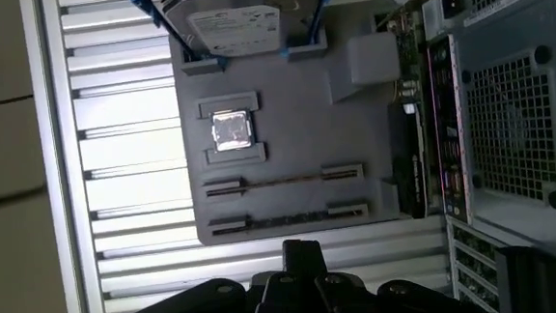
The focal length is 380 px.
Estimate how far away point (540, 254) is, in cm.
22.6
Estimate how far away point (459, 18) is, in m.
0.317
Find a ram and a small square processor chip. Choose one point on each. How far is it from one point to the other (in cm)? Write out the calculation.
Ram: pixel (284, 221), depth ≈ 36.0 cm
Small square processor chip: pixel (233, 130), depth ≈ 34.6 cm
Gap across the image ≈ 9.7 cm
Depth gap = 36.0 - 34.6 = 1.4 cm
Total distance = √(gap across the image² + depth gap²) = √(9.7² + 1.4²) = 9.8 cm
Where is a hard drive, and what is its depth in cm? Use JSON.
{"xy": [240, 19], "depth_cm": 25.5}
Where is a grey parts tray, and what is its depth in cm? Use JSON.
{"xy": [293, 119], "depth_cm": 35.7}
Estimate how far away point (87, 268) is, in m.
0.368
